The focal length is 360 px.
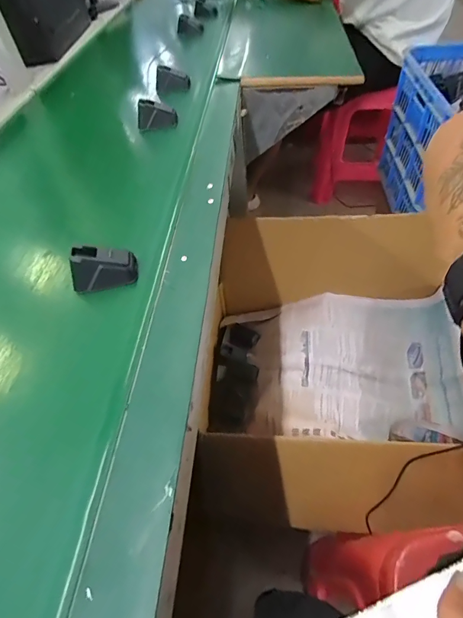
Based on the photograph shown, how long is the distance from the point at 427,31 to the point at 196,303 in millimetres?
1296

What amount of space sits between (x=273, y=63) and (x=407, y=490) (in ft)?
4.184

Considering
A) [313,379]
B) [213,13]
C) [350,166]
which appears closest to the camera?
[313,379]

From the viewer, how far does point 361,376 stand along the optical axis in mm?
745

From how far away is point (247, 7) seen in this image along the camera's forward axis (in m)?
1.147

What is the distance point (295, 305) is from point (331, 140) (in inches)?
36.18

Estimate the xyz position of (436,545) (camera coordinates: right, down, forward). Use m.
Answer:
(0.246, 0.284, 0.436)

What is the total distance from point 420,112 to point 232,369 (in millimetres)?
676

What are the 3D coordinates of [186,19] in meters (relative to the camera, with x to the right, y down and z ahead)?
(-0.123, -0.797, 1.000)

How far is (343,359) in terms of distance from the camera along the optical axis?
2.478ft

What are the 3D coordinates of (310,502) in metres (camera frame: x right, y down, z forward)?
(0.136, 0.332, 0.623)

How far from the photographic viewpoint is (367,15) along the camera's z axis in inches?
46.01

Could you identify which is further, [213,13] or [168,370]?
[213,13]

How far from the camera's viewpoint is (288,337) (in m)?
0.802

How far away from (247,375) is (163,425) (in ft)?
1.536

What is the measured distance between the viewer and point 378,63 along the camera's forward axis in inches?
47.48

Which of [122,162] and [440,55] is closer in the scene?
[440,55]

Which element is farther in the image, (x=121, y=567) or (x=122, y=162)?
(x=122, y=162)

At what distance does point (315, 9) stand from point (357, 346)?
996 mm

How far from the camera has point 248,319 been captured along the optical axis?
841mm

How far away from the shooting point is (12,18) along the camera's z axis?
74.8 cm

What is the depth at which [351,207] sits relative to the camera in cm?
150.4

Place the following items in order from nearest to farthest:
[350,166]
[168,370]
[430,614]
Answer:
1. [430,614]
2. [168,370]
3. [350,166]
